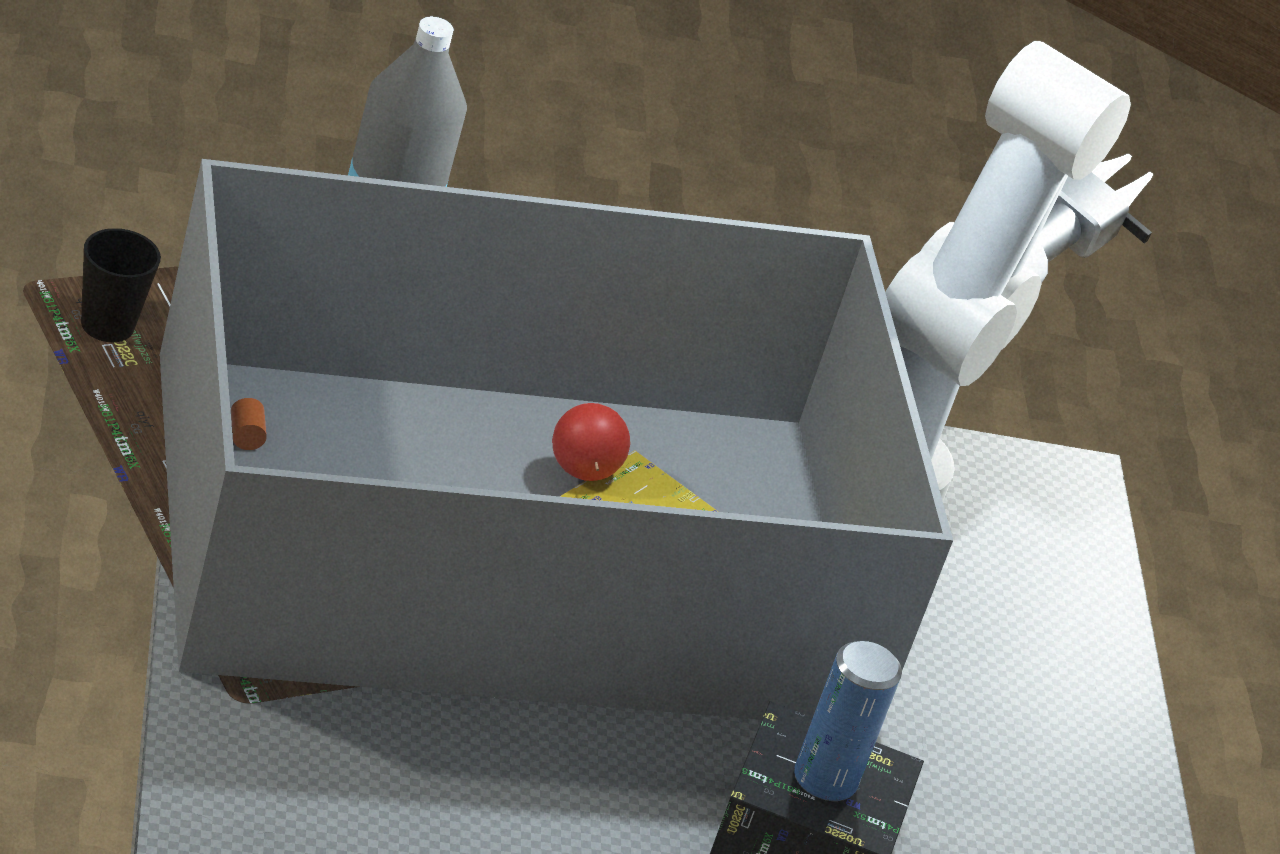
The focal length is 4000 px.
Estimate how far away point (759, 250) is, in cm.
354.1
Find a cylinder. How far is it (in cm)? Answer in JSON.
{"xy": [248, 424], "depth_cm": 344.9}
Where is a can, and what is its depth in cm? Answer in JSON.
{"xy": [847, 720], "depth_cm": 311.5}
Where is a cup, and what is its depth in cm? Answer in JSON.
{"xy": [116, 282], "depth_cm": 348.3}
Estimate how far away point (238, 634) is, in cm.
322.5
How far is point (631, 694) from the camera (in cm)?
332.9
